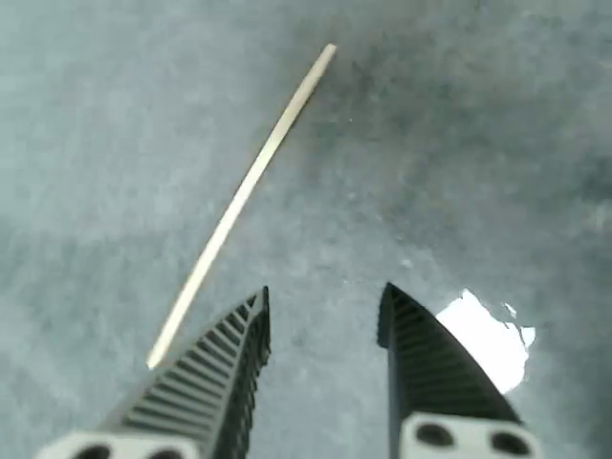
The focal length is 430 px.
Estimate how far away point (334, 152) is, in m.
0.201
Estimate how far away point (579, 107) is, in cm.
17.0
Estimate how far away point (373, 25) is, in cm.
18.8
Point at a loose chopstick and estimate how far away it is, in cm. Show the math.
Location: (244, 196)
Edges: (148, 366), (329, 44)
Size in the image = √((329 - 148)² + (366 - 44)²) = 369 px
True size ≈ 20.4 cm
Distance = focal length · true size / size in the image = 430 · 20.4 / 369 = 23.8 cm
